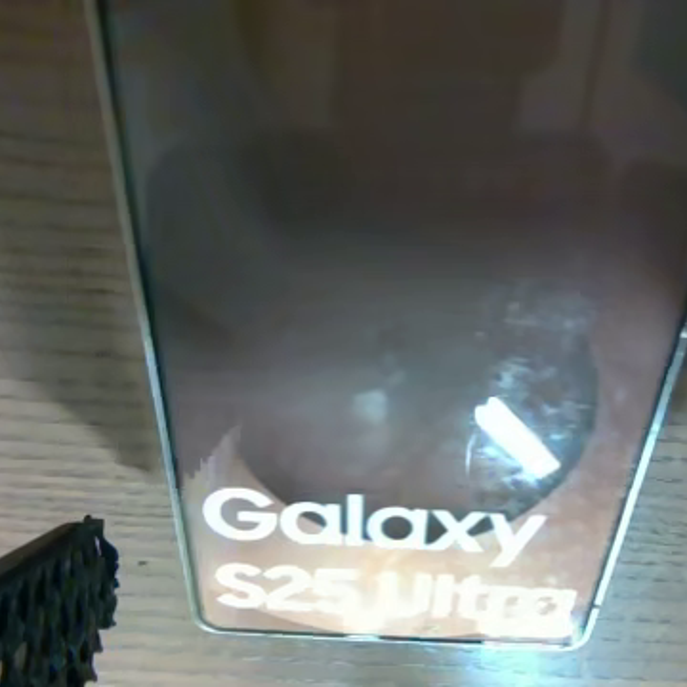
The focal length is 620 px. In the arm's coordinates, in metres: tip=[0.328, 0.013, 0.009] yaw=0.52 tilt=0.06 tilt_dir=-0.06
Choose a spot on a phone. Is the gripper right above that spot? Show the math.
Phone: pixel (420, 287)
Where the gripper would land: (416, 514)
Offset right in the image ≈ 0.001 m
Offset up in the image ≈ 0.041 m
Image right, in the arm's axes = (cos(yaw), sin(yaw)) = (cos(0.52), sin(0.52)) = (0.868, 0.497)
Image up, in the arm's axes = (-sin(yaw), cos(yaw)) = (-0.497, 0.868)
Move = offset right × image right + offset up × image up = 0.001 × (0.868, 0.497) + 0.041 × (-0.497, 0.868) = (-0.020, 0.036) m
Target = tip + move = (0.328, 0.013) + (-0.020, 0.036) = (0.308, 0.049) m
Length of the move = √((-0.020)² + 0.036²) = 0.041 m
Lined up (within 0.02 m)? 0.041 ≥ 0.02, so no
